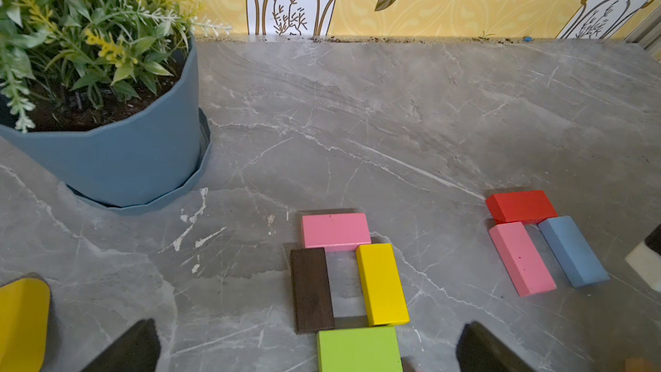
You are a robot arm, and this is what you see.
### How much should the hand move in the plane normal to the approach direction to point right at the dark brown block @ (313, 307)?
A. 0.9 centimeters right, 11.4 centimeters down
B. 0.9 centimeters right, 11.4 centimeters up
A.

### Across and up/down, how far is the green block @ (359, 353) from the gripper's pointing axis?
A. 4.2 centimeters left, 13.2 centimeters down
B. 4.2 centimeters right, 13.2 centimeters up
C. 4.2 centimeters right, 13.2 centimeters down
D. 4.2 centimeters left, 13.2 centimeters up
C.

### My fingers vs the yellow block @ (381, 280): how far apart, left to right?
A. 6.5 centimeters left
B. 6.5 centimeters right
B.

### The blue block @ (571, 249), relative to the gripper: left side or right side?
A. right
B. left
A.

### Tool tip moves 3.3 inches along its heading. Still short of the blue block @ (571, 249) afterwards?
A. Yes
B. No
A.

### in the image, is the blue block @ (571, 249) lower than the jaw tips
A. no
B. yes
A.

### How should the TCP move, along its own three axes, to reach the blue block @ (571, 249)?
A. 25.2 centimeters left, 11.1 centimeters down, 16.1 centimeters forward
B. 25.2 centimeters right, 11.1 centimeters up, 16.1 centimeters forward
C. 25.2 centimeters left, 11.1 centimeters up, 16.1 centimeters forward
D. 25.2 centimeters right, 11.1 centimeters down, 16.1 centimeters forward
D.

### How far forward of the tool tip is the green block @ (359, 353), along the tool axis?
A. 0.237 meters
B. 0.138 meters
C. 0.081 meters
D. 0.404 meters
C.

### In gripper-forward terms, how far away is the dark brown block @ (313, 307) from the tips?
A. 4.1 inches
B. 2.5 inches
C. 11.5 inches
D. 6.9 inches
A.

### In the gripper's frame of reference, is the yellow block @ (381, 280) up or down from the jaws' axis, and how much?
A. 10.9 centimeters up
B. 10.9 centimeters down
B.

